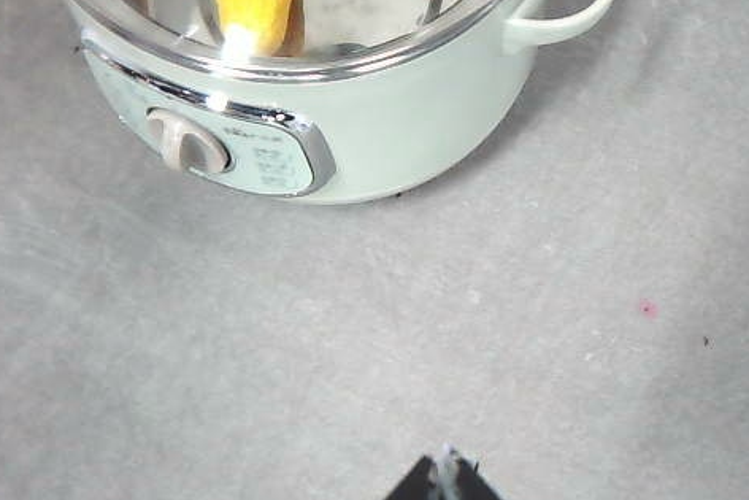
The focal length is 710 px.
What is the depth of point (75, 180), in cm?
41.7
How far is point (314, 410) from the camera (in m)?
0.39
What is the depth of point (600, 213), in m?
0.42
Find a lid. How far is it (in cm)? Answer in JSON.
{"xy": [280, 18], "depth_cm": 35.6}
